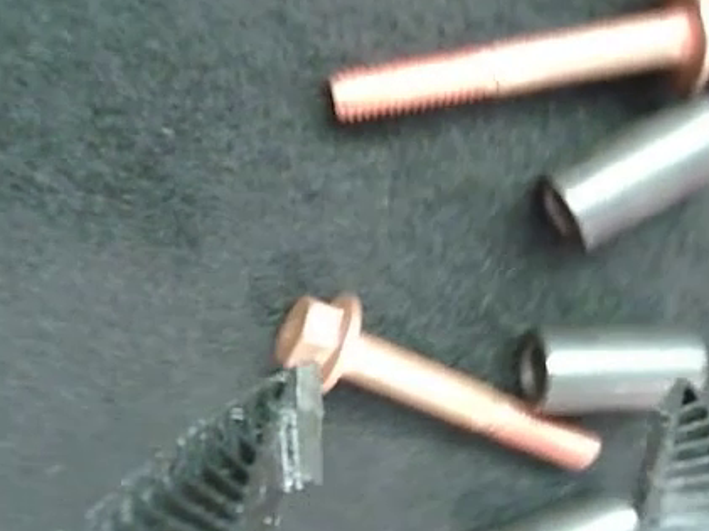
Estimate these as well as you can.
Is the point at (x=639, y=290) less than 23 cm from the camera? Yep.
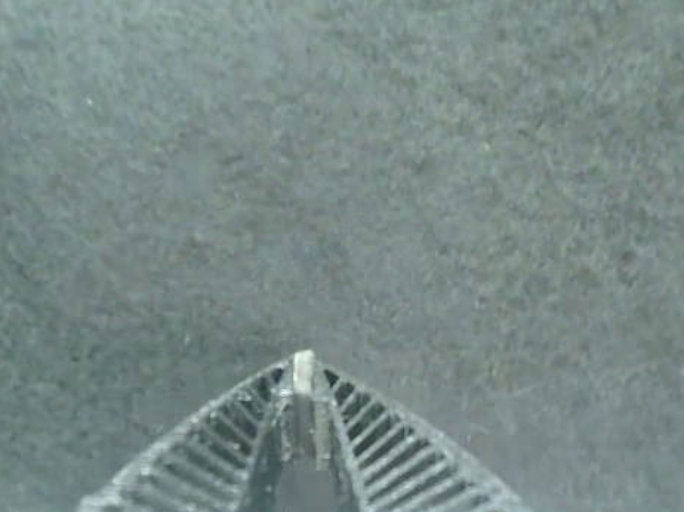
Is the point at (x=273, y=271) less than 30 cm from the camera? Yep.
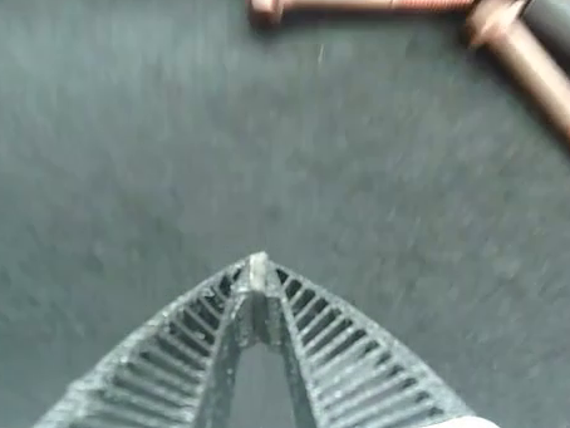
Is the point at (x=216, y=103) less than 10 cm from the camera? Nope.
